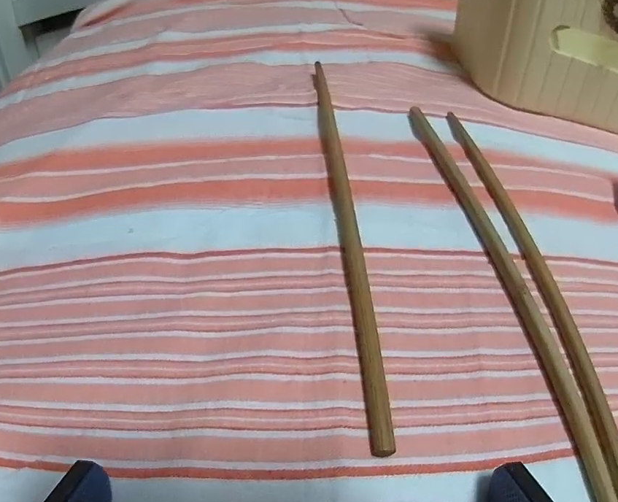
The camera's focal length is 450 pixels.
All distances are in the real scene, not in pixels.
d(pixel x=93, y=490, pixel x=397, y=200) = 15.3 centimetres.
pixel x=21, y=446 camera depth = 10.5 centimetres.
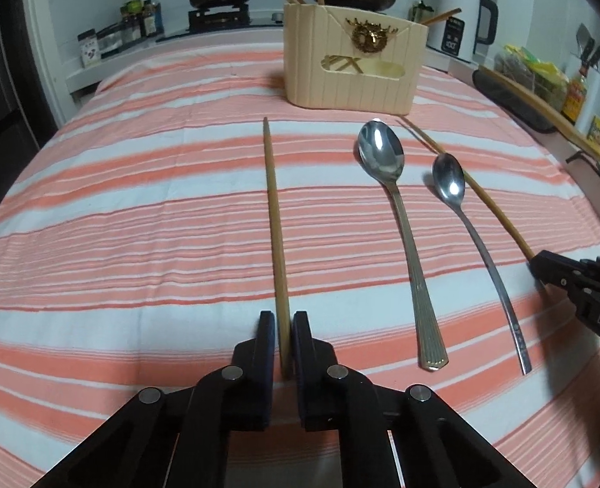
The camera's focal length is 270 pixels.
d(pixel x=131, y=339, pixel x=171, y=469) = 9.7 centimetres.
pixel x=125, y=292 camera depth = 13.0 centimetres.
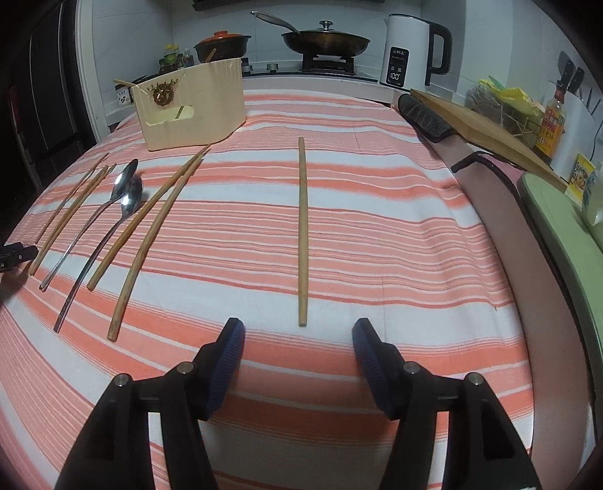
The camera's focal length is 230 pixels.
d(pixel x=258, y=234, pixel x=401, y=183) = 15.3 centimetres.
pixel x=182, y=120 camera depth = 26.2 centimetres.
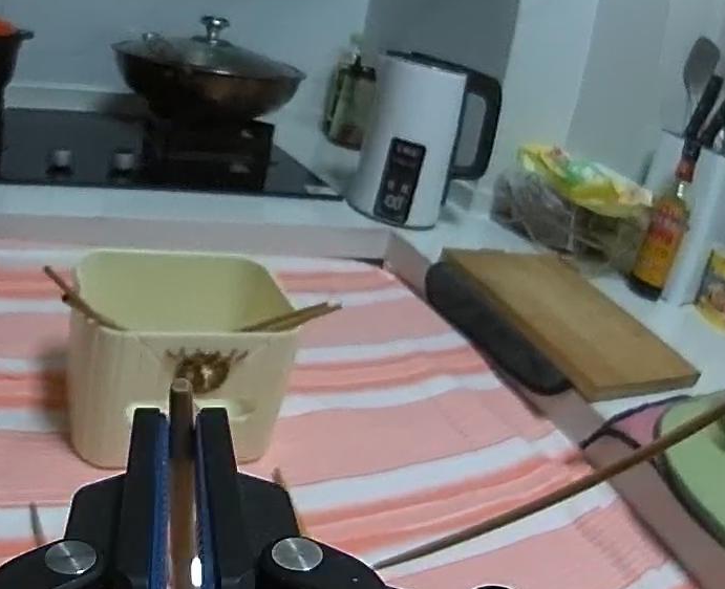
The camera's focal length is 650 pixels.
d(pixel x=618, y=67, pixel x=76, y=396) = 104.1 centimetres.
pixel x=76, y=396 camera depth = 45.1 centimetres.
